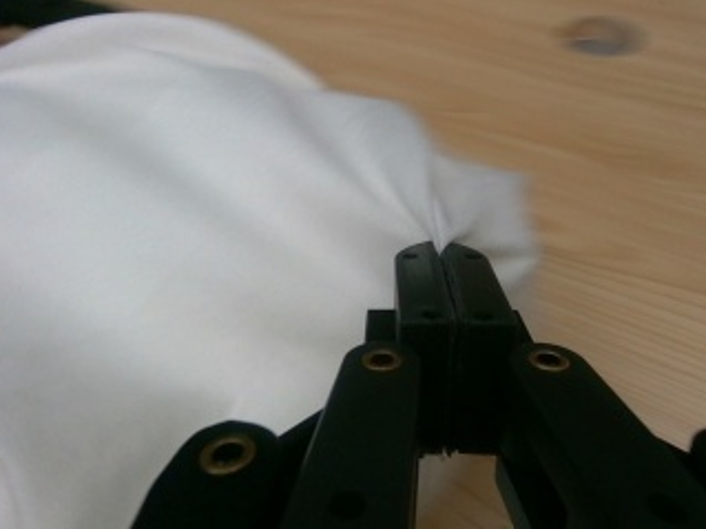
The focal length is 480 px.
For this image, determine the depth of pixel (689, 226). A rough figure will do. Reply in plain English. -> Looking through the camera, pixel (689, 226) is about 0.21 m away.
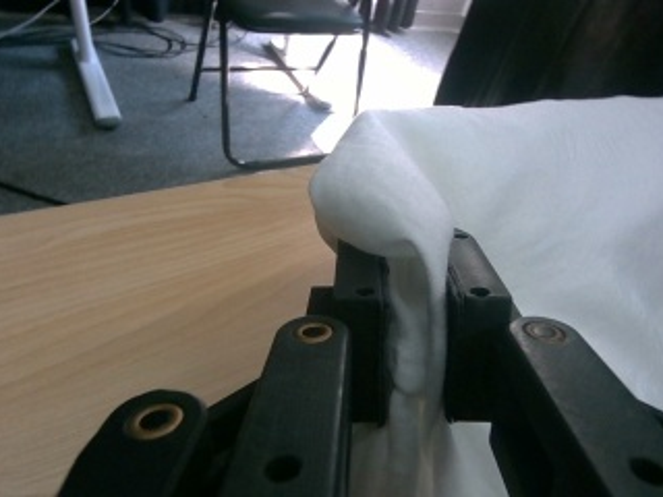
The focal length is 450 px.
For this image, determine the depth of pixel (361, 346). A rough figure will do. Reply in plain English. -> Looking through the camera, pixel (361, 346) is about 0.08 m away.
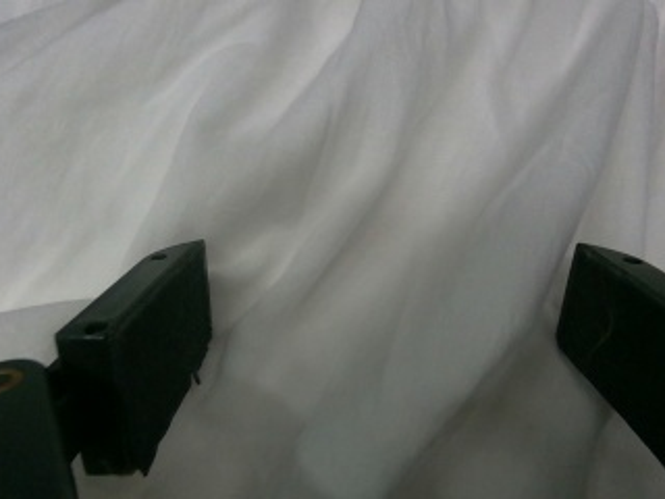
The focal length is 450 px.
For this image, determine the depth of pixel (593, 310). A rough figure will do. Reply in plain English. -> Looking through the camera, pixel (593, 310) is about 0.09 m away.
